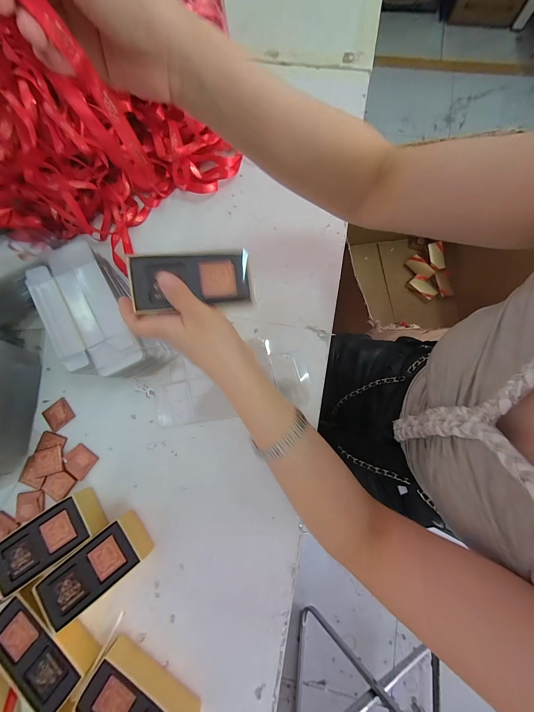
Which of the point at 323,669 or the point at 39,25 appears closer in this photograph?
the point at 39,25

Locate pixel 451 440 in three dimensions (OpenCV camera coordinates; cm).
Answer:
(16.9, 7.7, 23.2)

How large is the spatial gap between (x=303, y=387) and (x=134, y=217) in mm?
371

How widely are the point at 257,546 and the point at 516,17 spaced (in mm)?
2568

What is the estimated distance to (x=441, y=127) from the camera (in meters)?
1.219

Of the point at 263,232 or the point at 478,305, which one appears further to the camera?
the point at 478,305

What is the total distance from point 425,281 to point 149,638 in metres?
1.284

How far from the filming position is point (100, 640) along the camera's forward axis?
28.9 cm

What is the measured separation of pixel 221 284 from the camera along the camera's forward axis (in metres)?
0.256

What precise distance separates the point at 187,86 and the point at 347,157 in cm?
15.0

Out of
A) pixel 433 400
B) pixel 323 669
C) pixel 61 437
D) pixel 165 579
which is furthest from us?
pixel 323 669

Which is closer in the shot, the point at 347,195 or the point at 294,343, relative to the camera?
the point at 347,195

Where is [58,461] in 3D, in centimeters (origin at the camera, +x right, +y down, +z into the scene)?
(-27.0, 13.7, 32.9)

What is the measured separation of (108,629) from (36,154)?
23.85 inches

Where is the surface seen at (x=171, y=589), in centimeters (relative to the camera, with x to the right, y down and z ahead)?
(-11.2, 27.4, 29.8)

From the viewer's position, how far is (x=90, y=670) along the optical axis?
0.264m

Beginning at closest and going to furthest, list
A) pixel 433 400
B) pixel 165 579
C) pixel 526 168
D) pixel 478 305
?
pixel 526 168, pixel 433 400, pixel 165 579, pixel 478 305

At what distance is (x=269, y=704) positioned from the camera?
270 millimetres

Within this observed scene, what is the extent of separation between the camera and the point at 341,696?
0.822m

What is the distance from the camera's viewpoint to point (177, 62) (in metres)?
0.182

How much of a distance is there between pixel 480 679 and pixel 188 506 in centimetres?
28.0

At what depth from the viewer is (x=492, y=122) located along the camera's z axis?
1.269 meters

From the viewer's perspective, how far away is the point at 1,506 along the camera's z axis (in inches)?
12.83
